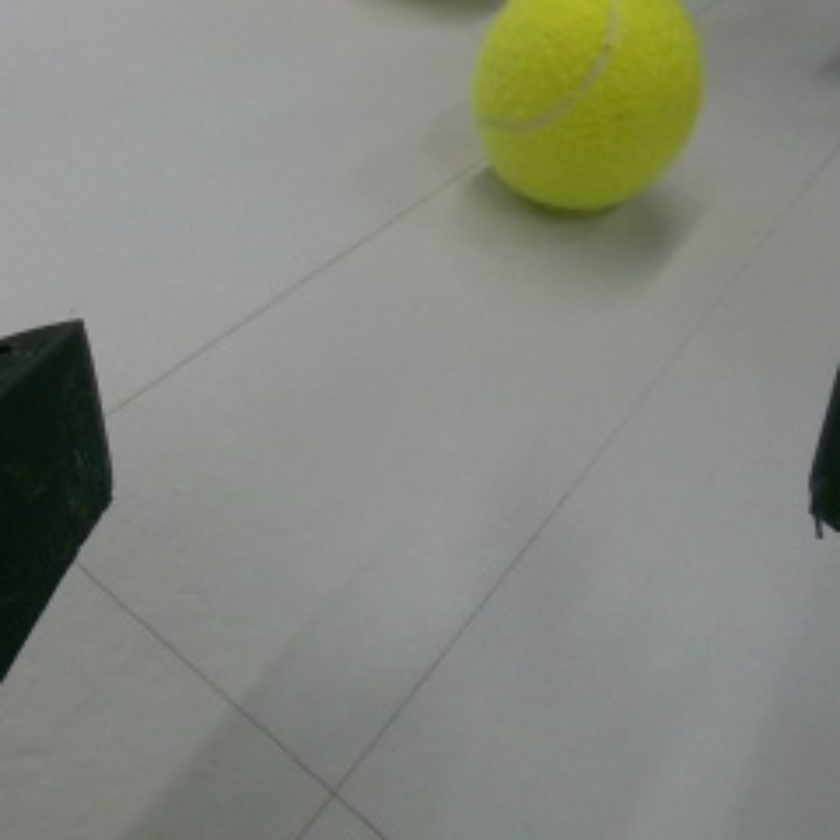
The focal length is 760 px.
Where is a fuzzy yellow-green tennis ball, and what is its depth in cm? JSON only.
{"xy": [589, 61], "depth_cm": 19.4}
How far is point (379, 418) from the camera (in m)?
0.173
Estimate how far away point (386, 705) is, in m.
0.129
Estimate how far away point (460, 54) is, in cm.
31.5
